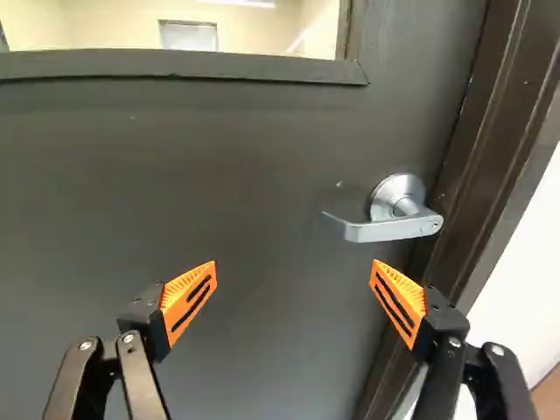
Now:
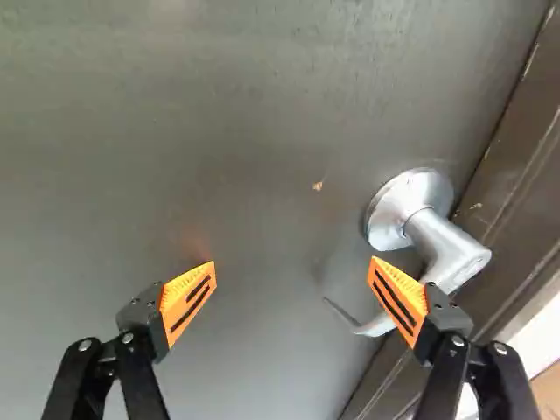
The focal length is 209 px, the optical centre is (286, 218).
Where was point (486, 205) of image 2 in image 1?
[447, 194]
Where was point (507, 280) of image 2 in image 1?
[466, 243]
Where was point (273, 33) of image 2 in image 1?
[316, 109]
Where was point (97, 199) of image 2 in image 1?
[223, 191]
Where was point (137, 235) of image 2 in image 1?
[238, 213]
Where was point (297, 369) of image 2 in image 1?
[323, 334]
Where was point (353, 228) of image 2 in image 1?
[361, 213]
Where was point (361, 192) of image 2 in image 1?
[364, 188]
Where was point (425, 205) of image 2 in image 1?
[405, 195]
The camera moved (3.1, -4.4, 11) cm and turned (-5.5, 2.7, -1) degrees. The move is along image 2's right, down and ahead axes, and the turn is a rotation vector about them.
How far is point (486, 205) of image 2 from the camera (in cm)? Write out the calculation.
Same point in image 1: (447, 194)
Lens distortion: small
With the camera's turn undone = (447, 194) rotated by (5.5, -2.7, 1) degrees = (435, 177)
Shift in x = 435 - 486 = -51 px
Pixels from centre = 435 - 286 = 149 px
Depth = (focal length * move right - pixels from centre * move ahead) / shift = (209 * 3.1 - 149 * 11) / (-51) = (647.9 - 1639) / (-51) = -991.1 / (-51) = 19.4 cm
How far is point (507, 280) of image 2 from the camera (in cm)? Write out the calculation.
Same point in image 1: (466, 243)
Lens distortion: too large to triangulate
Estimated depth ≈ 18.1 cm
